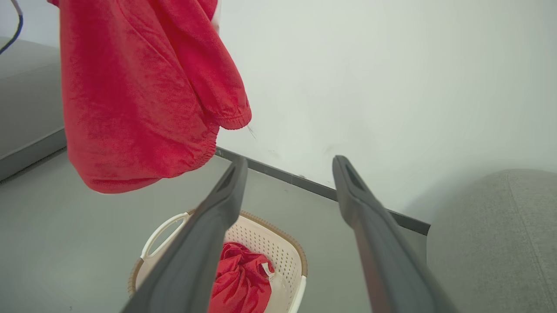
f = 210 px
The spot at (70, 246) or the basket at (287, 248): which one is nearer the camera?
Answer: Looks like the basket at (287, 248).
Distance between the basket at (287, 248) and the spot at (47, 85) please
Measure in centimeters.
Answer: roughly 86.6 centimeters
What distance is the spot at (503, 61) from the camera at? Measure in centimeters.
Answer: It's roughly 30.1 centimeters from the lens.
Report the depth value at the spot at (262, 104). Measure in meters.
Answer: It's about 0.575 meters away.
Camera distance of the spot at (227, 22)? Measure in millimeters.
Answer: It's roughly 482 millimeters from the lens.
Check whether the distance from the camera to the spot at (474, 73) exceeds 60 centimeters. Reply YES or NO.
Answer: NO
